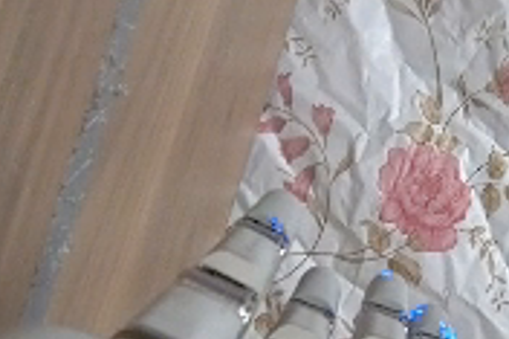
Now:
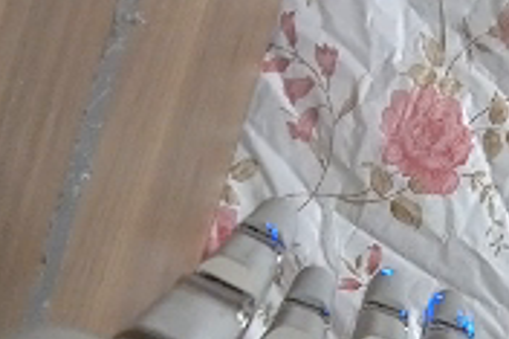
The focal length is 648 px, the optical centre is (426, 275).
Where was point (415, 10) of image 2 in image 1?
[410, 68]
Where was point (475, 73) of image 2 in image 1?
[473, 129]
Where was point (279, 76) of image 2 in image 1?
[275, 137]
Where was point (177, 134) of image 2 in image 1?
[167, 200]
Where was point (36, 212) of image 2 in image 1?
[9, 291]
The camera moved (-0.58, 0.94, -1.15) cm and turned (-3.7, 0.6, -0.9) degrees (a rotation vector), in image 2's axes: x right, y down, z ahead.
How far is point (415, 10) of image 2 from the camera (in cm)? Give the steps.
In image 1: (410, 68)
Lens distortion: small, but non-square pixels can throw off triangulation
Depth ≈ 53.0 cm
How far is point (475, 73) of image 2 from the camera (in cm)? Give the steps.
In image 1: (473, 129)
Lens distortion: small, but non-square pixels can throw off triangulation
Depth ≈ 53.9 cm
